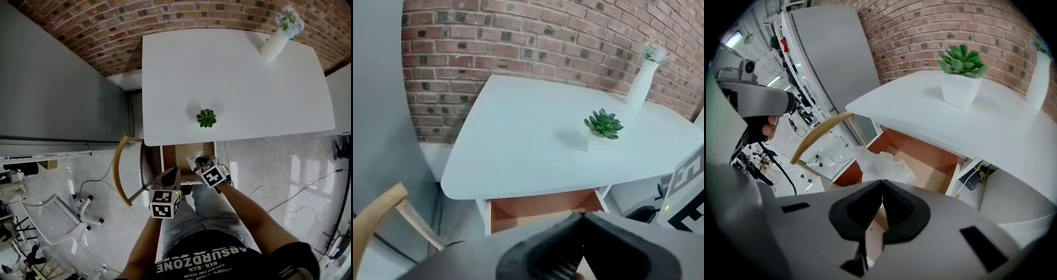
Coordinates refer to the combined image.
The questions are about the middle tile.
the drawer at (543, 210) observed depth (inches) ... 16
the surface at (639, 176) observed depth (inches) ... 10
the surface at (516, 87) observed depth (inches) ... 22
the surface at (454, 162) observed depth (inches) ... 10
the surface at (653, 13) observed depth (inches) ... 19
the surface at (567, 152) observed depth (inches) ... 11
